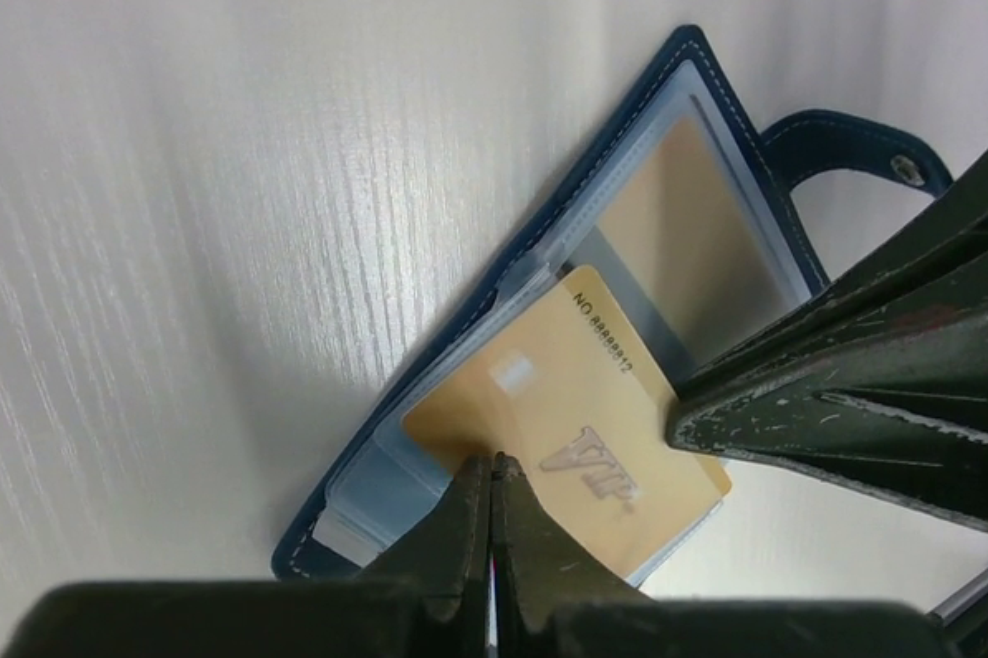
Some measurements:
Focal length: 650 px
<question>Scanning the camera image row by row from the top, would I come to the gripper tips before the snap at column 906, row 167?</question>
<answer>no</answer>
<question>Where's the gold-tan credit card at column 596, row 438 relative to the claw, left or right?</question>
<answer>right</answer>
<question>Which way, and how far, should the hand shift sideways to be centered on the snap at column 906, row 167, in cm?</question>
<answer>right by 10.8 cm</answer>
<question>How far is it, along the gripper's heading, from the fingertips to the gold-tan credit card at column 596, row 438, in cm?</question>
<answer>around 1.2 cm</answer>
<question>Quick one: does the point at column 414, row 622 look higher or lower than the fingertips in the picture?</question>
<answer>lower</answer>
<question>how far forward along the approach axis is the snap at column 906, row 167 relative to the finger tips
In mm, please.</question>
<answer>around 73 mm</answer>
